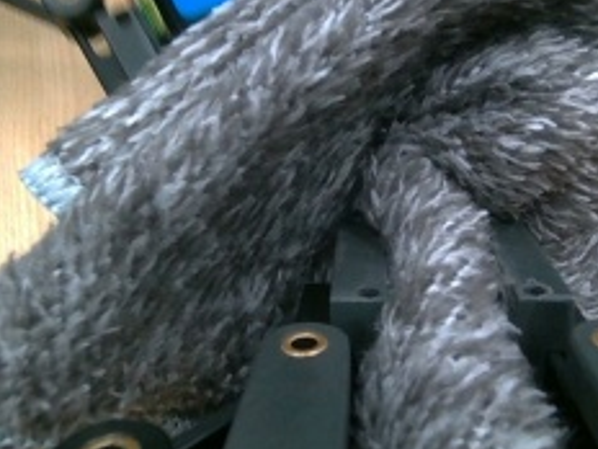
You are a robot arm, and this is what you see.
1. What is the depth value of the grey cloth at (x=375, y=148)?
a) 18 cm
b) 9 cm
b
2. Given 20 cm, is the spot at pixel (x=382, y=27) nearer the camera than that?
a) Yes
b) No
a
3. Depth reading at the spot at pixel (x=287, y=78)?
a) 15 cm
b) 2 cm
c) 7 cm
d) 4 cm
c
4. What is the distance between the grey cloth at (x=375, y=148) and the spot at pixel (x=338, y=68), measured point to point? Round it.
2 cm.
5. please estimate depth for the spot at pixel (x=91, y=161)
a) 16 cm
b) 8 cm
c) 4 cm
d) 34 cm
b
